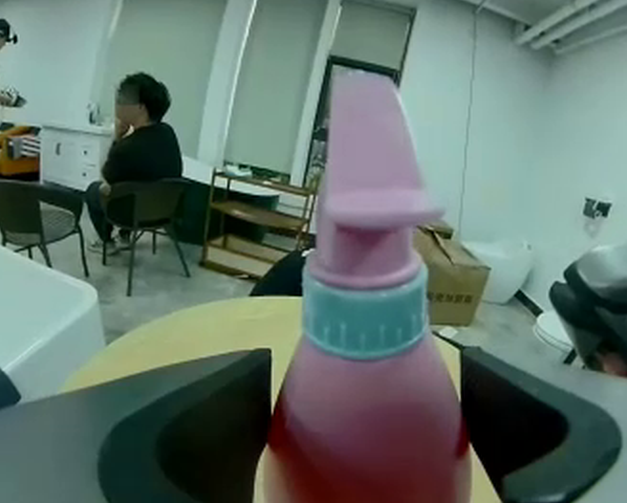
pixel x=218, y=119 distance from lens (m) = 2.57
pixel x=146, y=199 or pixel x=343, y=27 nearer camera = pixel x=146, y=199
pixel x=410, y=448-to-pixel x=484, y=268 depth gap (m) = 1.54
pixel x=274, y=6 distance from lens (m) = 2.27
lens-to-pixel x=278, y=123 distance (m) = 2.65
